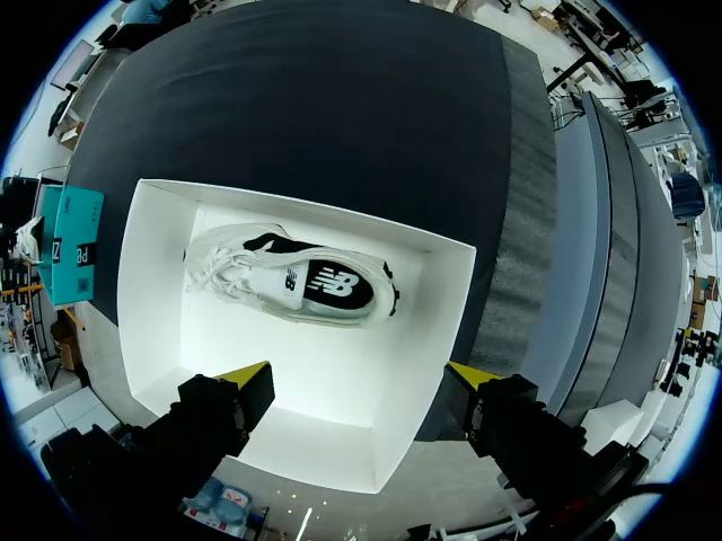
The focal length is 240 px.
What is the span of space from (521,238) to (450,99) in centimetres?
26.6

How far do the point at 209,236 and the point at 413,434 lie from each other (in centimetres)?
33.7

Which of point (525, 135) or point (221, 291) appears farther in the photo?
point (525, 135)

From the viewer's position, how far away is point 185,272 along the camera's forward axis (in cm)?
32.0

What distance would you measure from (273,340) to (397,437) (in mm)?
218

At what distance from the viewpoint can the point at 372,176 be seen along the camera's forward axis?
31.4 centimetres

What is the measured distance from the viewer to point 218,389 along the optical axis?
6.4 centimetres

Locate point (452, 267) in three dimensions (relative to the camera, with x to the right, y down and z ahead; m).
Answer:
(0.091, -0.008, 0.218)

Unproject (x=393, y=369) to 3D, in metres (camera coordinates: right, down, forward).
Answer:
(0.050, 0.137, 0.331)

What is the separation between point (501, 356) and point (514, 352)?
3.1cm

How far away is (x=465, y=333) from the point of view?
32.9 cm

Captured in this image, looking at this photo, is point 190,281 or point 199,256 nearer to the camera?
point 199,256

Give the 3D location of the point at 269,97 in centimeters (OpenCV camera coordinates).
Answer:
(-15.5, -30.8, 30.3)

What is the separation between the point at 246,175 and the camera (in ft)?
1.028

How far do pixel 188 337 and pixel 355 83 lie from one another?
1.698 ft

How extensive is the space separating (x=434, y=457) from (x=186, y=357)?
49.9 cm

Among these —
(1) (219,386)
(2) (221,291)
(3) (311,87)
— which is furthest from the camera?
(3) (311,87)

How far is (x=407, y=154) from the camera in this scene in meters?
0.312

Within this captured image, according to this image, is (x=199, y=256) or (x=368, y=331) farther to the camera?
(x=368, y=331)

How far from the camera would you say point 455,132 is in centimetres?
30.9

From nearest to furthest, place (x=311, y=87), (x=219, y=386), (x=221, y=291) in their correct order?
(x=219, y=386) < (x=221, y=291) < (x=311, y=87)

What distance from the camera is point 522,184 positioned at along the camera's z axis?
31.7 centimetres

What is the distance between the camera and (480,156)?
312mm
